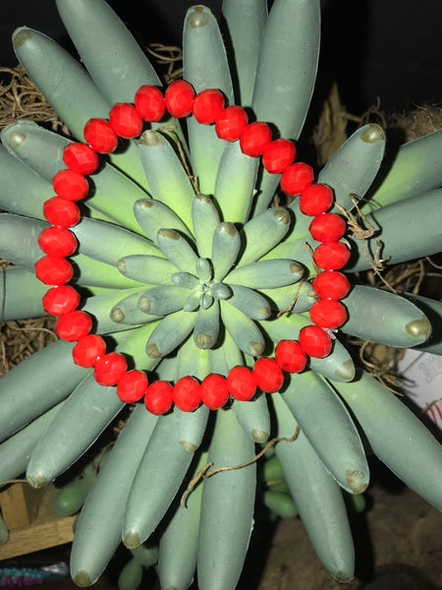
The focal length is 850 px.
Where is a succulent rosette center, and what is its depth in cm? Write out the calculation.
Location: (205, 278)
Opposite edges: (115, 306), (294, 261)
Size in the image = √((294 - 115)² + (306 - 261)²) = 185 px
Real size ≈ 4.3 cm
Depth = focal length × real size / size in the image = 850 × 4.3 / 185 = 19.8 cm
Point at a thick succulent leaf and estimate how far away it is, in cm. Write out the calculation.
Location: (315, 498)
Opposite edges: (274, 395), (349, 580)
Size in the image = √((349 - 274)² + (580 - 395)²) = 200 px
Real size ≈ 4.9 cm
Depth = focal length × real size / size in the image = 850 × 4.9 / 200 = 20.8 cm
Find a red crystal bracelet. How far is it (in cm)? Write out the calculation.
Location: (274, 165)
Opposite edges: (118, 103), (262, 389)
Size in the image = √((262 - 118)² + (389 - 103)²) = 320 px
Real size ≈ 7.6 cm
Depth = focal length × real size / size in the image = 850 × 7.6 / 320 = 20.2 cm
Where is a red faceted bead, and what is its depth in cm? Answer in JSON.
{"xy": [57, 241], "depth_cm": 19.8}
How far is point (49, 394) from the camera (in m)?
0.21
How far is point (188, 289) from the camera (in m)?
0.20
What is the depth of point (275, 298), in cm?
20.6
